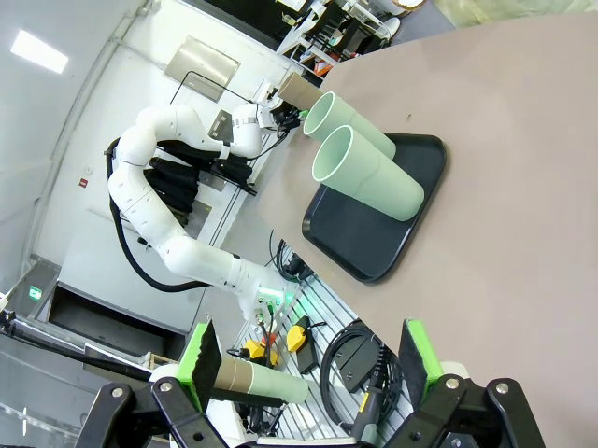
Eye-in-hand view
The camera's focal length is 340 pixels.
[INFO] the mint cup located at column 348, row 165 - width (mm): 71
